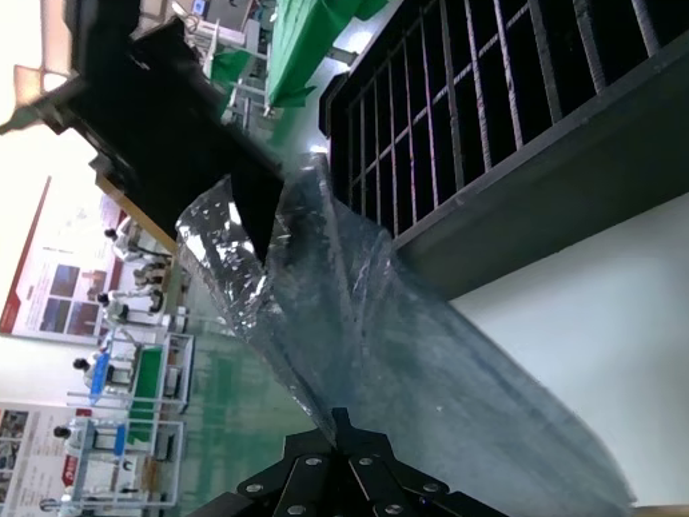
Input: How far does the slotted black container at pixel column 517, row 91 lie from the point of view of this shot?
1. 0.7 ft 2. 1.5 ft
Output: 2
Input: Does the spot at column 66, row 409 or the spot at column 684, row 258 sit farther from the camera?
1. the spot at column 684, row 258 2. the spot at column 66, row 409
Output: 2
Input: 0.7 ft: is the spot at column 658, row 325 farther than that from the camera?
1. Yes 2. No
Output: 1
Input: i need the depth for the spot at column 15, row 20
1. 11.3 ft 2. 41.7 ft 3. 21.7 ft 4. 5.9 ft
Output: 3
Input: distance camera the spot at column 43, row 446
1. 21.3 ft 2. 10.6 ft
Output: 1
